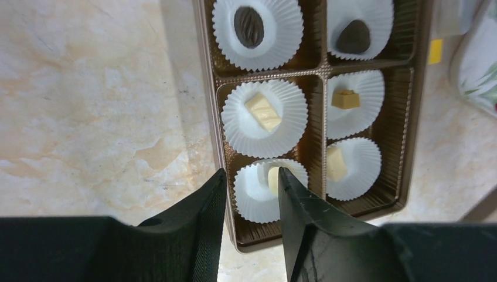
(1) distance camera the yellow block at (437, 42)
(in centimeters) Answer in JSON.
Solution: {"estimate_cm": 27.0}
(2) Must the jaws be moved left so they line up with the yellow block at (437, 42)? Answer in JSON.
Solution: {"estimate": false}
